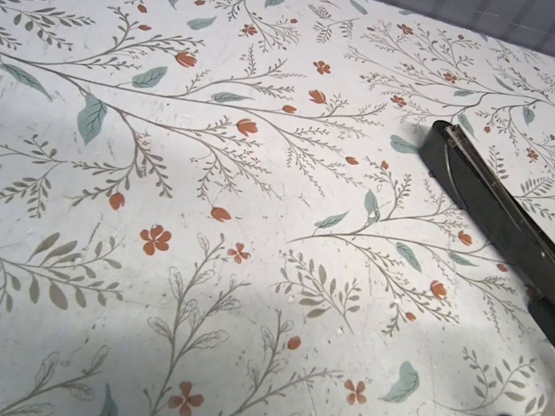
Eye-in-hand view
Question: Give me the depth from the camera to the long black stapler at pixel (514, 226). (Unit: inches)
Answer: about 10.0 in

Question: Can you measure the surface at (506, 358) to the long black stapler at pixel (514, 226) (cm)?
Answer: about 8.2 cm

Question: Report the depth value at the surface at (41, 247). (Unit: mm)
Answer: about 197 mm

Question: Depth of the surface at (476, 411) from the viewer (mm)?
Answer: about 202 mm

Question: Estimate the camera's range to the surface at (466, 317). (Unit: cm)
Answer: about 23.4 cm

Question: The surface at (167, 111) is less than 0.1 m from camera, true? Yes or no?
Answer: no

